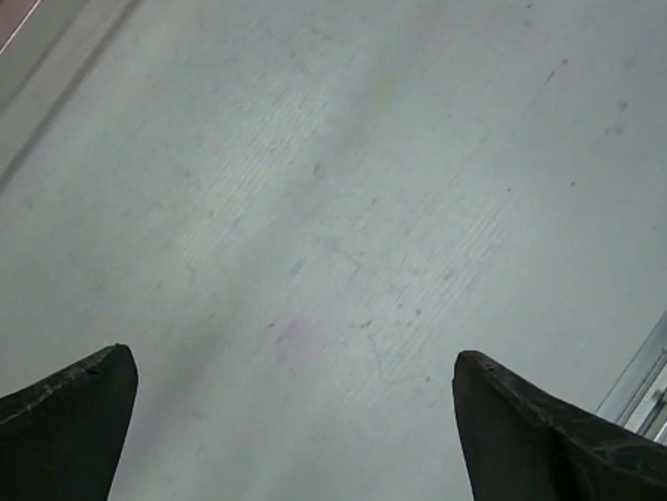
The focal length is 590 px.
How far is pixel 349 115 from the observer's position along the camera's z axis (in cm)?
35.7

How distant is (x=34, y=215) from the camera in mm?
320

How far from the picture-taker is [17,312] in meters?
0.315

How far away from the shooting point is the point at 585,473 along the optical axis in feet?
0.249

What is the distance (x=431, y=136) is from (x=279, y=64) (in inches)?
3.95

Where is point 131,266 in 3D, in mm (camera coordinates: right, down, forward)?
(-114, 9, 328)

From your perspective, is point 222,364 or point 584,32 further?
point 584,32

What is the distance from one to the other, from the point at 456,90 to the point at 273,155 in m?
0.121

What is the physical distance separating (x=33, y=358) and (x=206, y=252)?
0.369 feet

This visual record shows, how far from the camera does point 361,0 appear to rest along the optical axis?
363mm

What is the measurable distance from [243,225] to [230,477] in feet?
0.481

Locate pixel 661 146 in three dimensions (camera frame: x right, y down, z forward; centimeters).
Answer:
(21.4, -6.7, 39.3)

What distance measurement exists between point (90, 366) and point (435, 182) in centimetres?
27.3

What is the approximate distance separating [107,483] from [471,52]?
13.01 inches

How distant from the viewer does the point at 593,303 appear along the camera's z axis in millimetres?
377

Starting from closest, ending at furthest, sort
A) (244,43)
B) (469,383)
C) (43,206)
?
1. (469,383)
2. (43,206)
3. (244,43)

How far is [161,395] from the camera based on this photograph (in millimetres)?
325

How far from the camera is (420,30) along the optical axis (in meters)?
0.369

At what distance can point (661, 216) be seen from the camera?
38.9 cm

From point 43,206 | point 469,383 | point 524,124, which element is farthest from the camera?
point 524,124

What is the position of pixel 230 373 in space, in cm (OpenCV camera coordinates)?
(-6.0, 7.1, 33.3)

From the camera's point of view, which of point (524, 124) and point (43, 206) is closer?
point (43, 206)

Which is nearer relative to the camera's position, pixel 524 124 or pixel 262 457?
pixel 262 457
